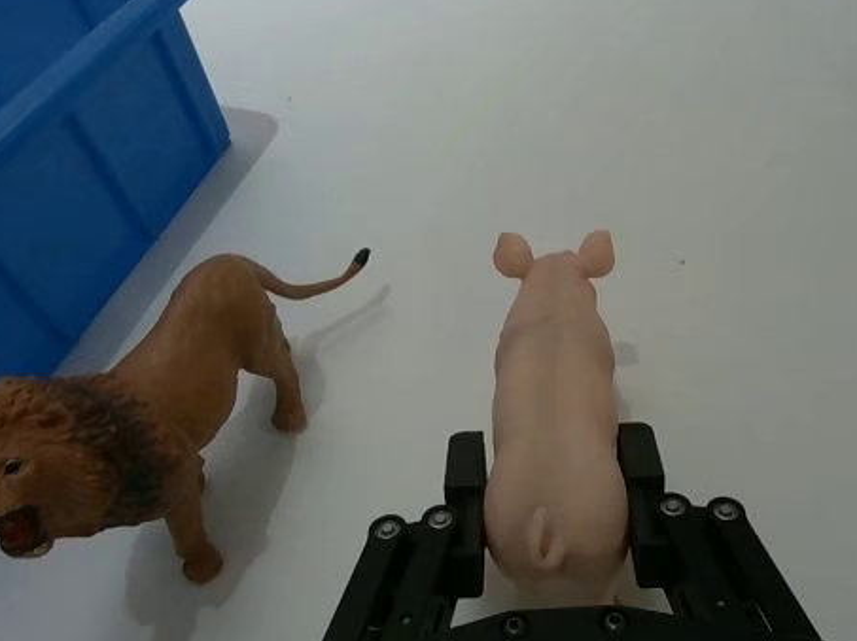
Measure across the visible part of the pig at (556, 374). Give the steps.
Actual size ≈ 7.8 cm
Edges: (556, 252), (556, 587)
Size in the image = 587 - 252 = 335 px
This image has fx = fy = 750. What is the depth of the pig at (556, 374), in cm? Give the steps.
Depth = focal length × actual size / size in the image = 750 × 7.8 / 335 = 17.5 cm
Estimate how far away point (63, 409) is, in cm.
14.1
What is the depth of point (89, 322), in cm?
24.1
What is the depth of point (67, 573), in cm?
18.7
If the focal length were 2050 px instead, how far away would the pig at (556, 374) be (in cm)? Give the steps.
Depth = focal length × actual size / size in the image = 2050 × 7.8 / 335 = 47.7 cm
